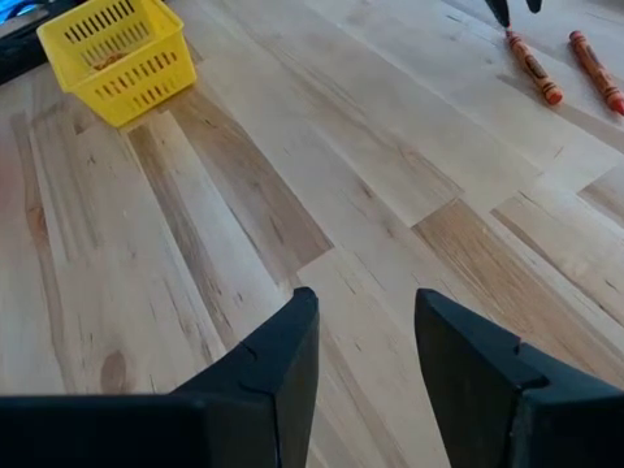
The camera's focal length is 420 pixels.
In the gripper's forward direction, the gap from the tips to the orange crayon at <603, 82> measures 21 cm.
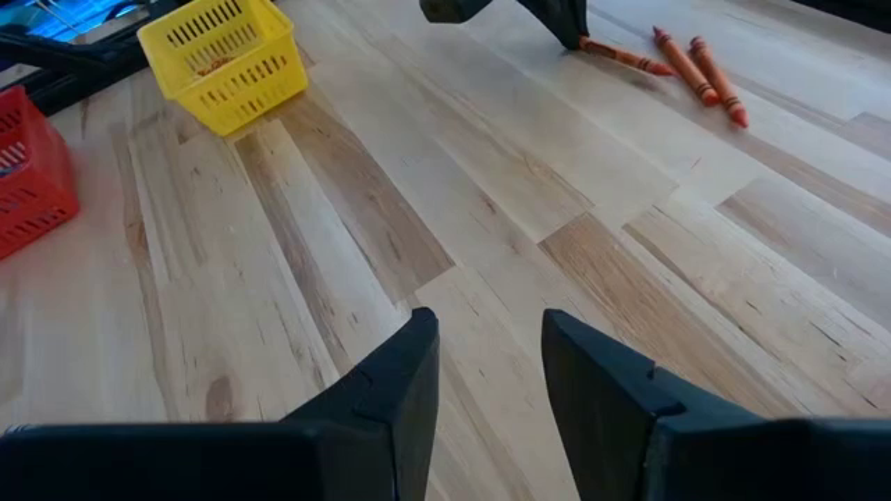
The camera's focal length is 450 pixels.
In the gripper's forward direction, the gap from the tips to the orange crayon at <694, 78> measures 23 cm.
